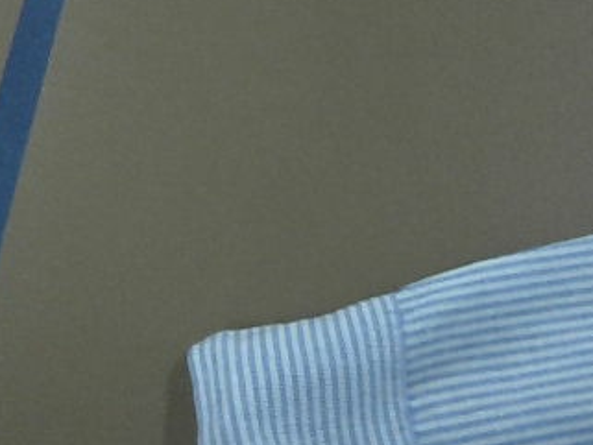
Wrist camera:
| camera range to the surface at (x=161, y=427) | 180 mm |
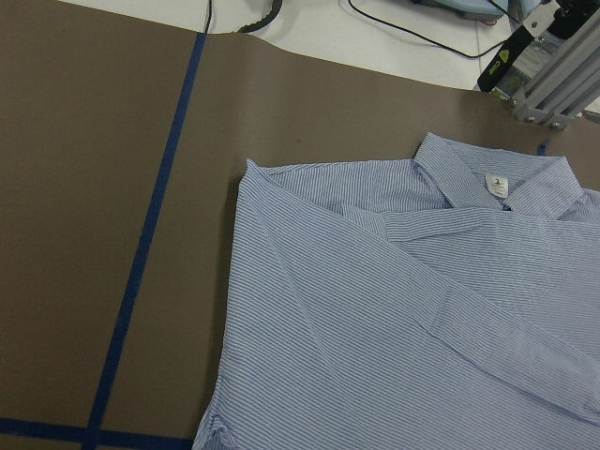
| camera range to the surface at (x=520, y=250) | 431 mm |
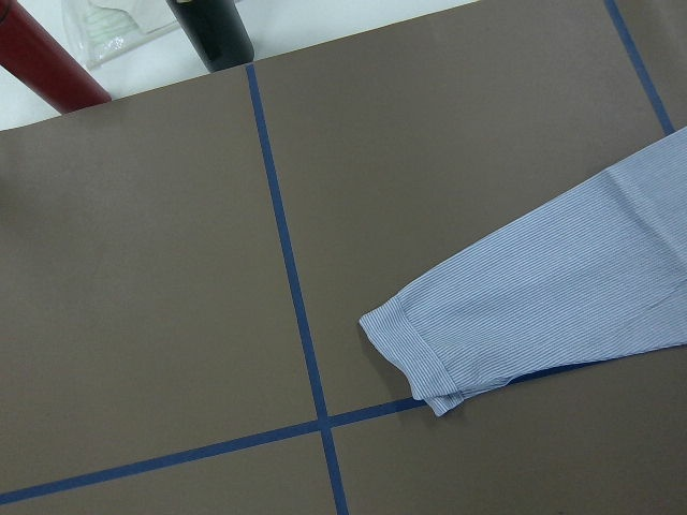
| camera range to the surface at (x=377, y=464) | 451 mm |
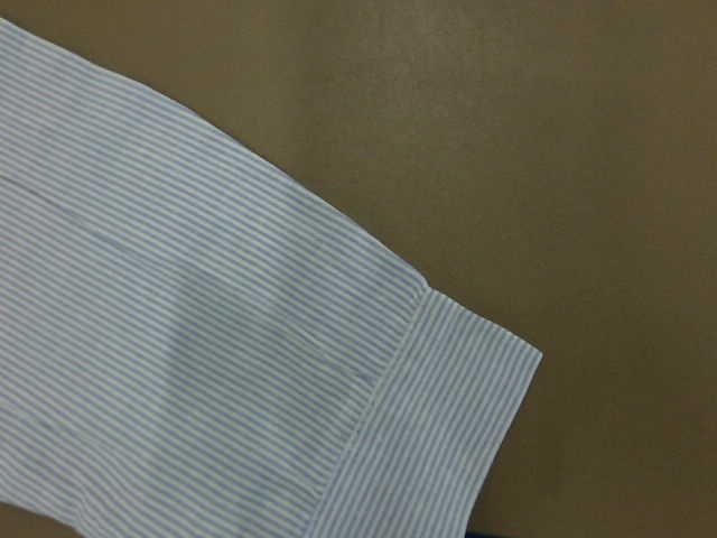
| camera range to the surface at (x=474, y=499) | 165 mm |
